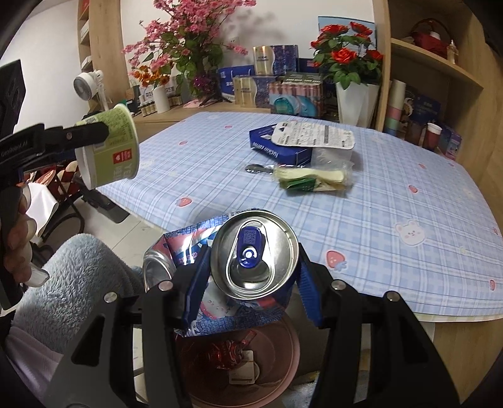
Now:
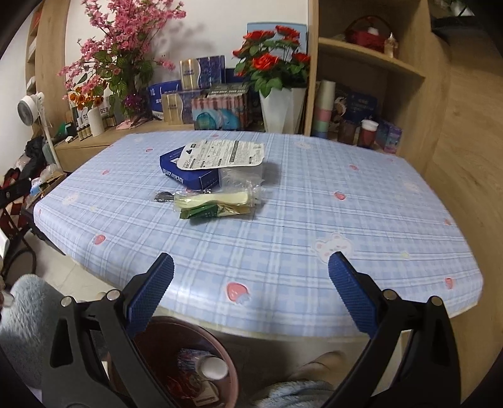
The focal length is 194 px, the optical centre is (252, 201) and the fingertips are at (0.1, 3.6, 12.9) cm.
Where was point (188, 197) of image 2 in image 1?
[288, 169]
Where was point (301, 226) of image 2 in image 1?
[385, 209]
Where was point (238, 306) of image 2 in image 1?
[335, 272]
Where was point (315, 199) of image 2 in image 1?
[393, 188]
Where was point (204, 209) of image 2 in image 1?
[303, 182]
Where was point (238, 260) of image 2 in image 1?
[335, 231]
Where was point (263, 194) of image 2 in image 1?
[351, 177]
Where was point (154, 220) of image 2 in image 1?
[247, 188]
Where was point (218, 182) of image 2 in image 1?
[310, 161]
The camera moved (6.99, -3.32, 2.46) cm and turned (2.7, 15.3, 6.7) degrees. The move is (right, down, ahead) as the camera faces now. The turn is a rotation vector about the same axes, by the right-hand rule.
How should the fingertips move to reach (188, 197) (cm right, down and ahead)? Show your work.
In image 1: (288, 169)
Lens distortion: too large to triangulate
Estimated depth ≈ 29.4 cm
Right of the camera ≈ -10.0 cm
Down from the camera ≈ -0.6 cm
From the fingertips = (right, down, depth) - fingertips = (-10.0, -0.6, 29.4) - (0.1, 3.6, 12.9) = (-10.1, -4.2, 16.5) cm
Between the fingers? no
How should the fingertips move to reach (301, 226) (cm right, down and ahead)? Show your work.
In image 1: (385, 209)
Lens distortion: too large to triangulate
Estimated depth ≈ 30.0 cm
Right of the camera ≈ 7.9 cm
Down from the camera ≈ 4.0 cm
From the fingertips = (right, down, depth) - fingertips = (7.9, 4.0, 30.0) - (0.1, 3.6, 12.9) = (7.8, 0.4, 17.1) cm
Between the fingers? no
